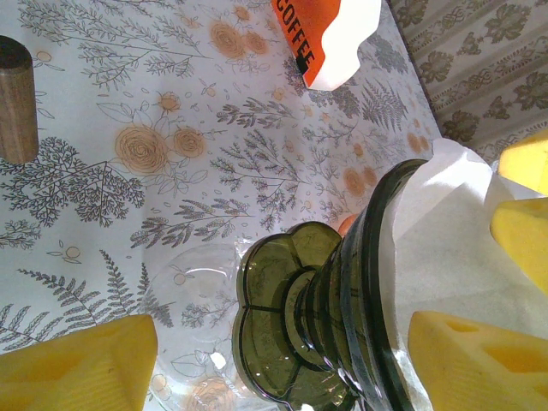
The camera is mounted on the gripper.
Find the gripper displacement, left-right and up-down in the camera view, that aligns it with the dripper at x=343, y=291. [centimeters]
Answer:
1.8 centimetres to the right, 0.6 centimetres up.
remaining TCP advance to the dripper at x=343, y=291 (centimeters)?
Answer:
0.9 centimetres.
